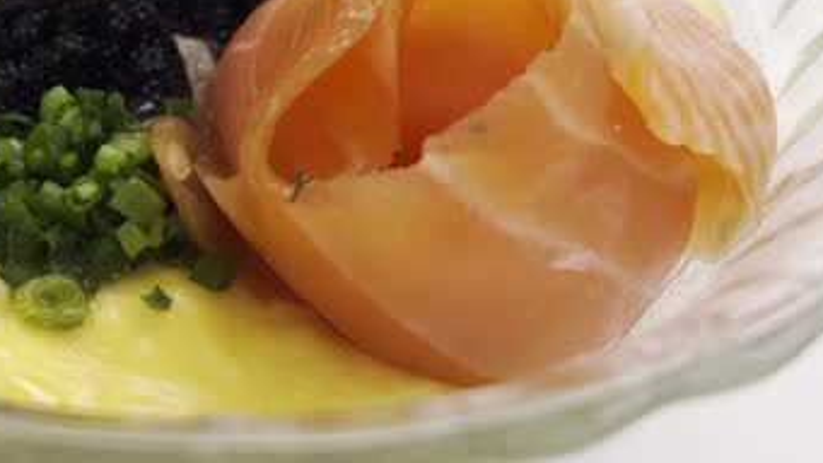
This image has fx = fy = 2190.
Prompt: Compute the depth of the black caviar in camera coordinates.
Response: 240 millimeters

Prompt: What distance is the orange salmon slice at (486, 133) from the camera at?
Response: 202 millimeters

